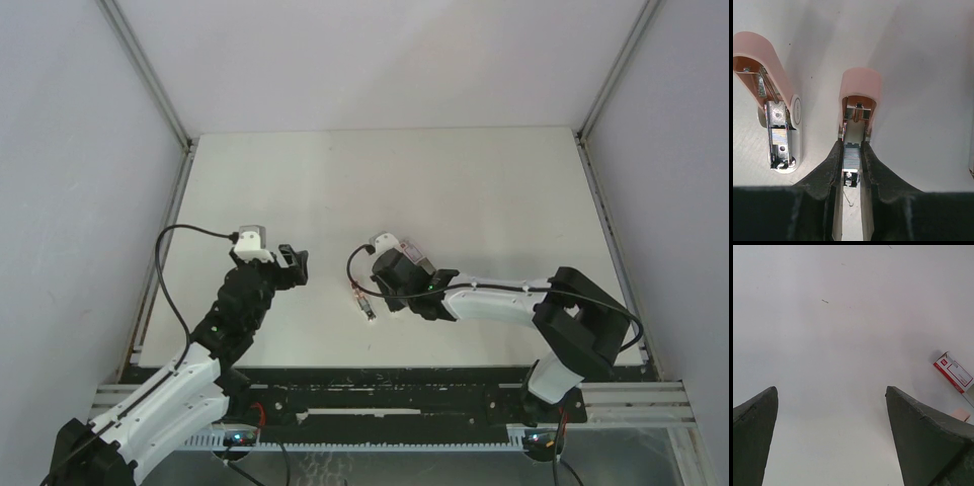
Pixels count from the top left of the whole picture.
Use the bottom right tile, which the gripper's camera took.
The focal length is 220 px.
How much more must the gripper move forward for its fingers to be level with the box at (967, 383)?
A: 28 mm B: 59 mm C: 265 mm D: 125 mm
D
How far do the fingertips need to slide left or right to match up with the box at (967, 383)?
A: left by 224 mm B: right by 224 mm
B
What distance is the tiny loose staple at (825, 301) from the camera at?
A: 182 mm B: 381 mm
B
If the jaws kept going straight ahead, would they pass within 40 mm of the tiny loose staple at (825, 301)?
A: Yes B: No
B
